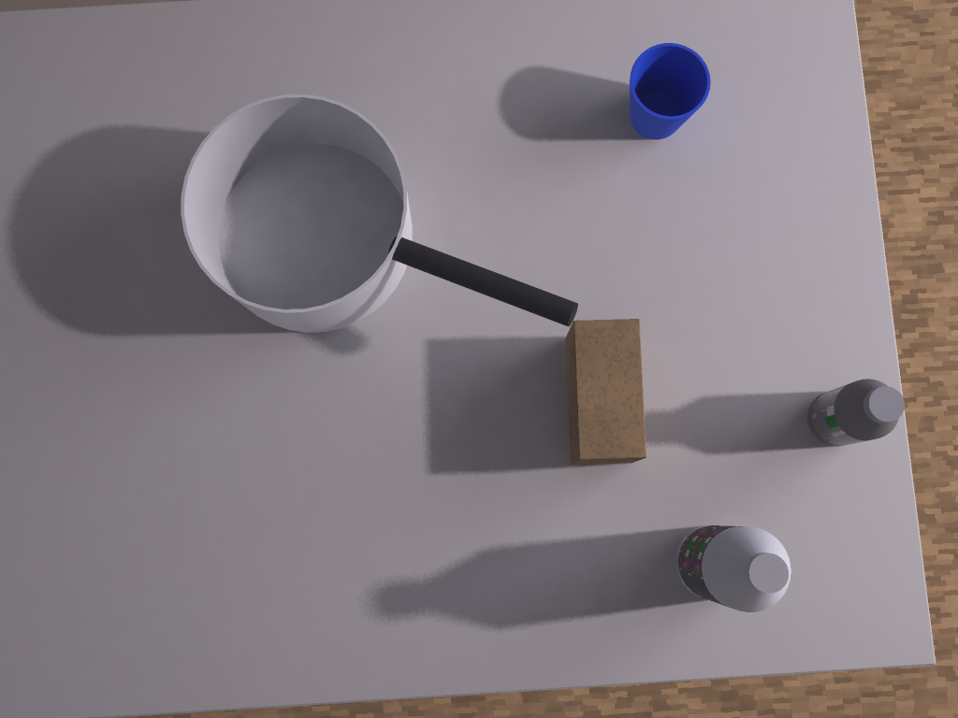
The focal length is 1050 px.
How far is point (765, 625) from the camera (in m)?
0.984
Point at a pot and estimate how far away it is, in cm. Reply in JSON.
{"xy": [317, 219], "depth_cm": 103.9}
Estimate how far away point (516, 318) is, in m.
1.028
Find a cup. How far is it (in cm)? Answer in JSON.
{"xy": [666, 89], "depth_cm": 105.1}
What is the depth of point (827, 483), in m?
1.003
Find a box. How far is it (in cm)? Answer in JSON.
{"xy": [605, 392], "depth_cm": 92.4}
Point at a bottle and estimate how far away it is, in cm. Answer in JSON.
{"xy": [734, 567], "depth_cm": 82.6}
